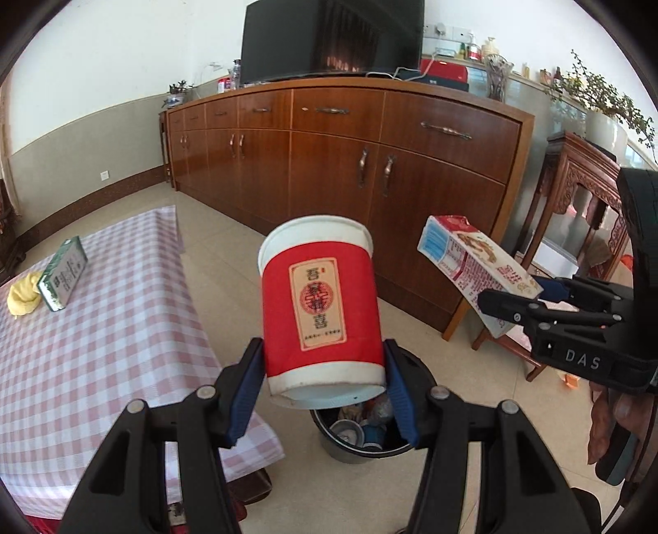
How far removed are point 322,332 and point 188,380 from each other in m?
0.163

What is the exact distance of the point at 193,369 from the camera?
204mm

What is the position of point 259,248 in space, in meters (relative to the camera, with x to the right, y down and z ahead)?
(-0.300, -0.157, 1.194)

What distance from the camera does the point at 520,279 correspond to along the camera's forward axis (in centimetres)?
14.9

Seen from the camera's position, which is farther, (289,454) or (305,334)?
(289,454)

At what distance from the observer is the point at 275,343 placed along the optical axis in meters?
0.104

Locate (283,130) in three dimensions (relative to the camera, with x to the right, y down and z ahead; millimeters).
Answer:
(-146, -590, 858)

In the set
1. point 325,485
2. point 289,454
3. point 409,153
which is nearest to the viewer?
point 325,485

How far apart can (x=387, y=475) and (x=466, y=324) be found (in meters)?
0.660

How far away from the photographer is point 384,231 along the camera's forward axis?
2.624ft

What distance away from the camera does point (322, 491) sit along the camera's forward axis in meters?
0.431

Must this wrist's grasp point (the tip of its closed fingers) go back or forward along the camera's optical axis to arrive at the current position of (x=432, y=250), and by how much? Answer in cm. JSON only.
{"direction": "forward", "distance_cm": 6.7}

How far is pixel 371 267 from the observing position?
124mm

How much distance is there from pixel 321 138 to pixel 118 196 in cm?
233.8

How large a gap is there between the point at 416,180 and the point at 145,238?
682 millimetres

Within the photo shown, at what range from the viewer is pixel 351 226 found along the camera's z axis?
12.6 cm

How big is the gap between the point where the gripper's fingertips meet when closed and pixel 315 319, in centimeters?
3.7

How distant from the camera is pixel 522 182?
0.715 meters

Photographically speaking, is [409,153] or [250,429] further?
[409,153]

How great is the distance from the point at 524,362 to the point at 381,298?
669 mm

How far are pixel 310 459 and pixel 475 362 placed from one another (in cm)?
63.0

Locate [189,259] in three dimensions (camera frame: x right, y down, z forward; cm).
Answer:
(-63.5, -10.2, 109.9)

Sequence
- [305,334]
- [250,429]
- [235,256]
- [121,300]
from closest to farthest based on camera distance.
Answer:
[305,334]
[250,429]
[121,300]
[235,256]

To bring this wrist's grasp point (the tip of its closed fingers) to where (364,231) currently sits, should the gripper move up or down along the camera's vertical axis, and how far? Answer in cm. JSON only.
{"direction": "up", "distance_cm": 6.1}

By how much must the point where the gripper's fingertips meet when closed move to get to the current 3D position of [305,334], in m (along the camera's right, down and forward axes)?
(-0.006, -0.013, -0.033)

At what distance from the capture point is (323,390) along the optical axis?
9.3 cm

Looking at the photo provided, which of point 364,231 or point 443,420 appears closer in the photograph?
point 443,420
